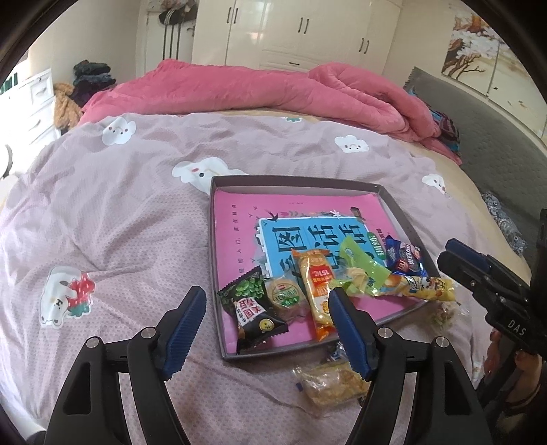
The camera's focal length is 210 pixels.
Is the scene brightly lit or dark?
Brightly lit
Which sits further from the lens, the shallow grey tray at x=294, y=183 or the blue cookie packet at x=403, y=256?
Seen from the camera, of the blue cookie packet at x=403, y=256 and the shallow grey tray at x=294, y=183 the further one is the shallow grey tray.
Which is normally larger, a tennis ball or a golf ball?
A tennis ball
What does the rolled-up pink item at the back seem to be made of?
Soft fabric
how far away is the black-and-green pea packet at x=252, y=308 from the camera in this shot
Use inches. A rough figure will do.
The distance between the lens and the black-and-green pea packet at x=252, y=308 is 6 inches.
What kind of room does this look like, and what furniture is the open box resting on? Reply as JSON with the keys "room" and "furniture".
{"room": "bedroom", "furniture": "bed"}
Where along the depth axis is the round wrapped cake at x=287, y=297, counting from the camera in inches? A rough figure will do.
The estimated depth of the round wrapped cake at x=287, y=297 from the camera is 7 inches.
what's the real distance the orange biscuit packet at x=318, y=287 to the mauve cloud-print bedspread at x=113, y=218
Use inches. A rough figure will do.
The Euclidean distance from the orange biscuit packet at x=318, y=287 to the mauve cloud-print bedspread at x=113, y=218 measures 10 inches.
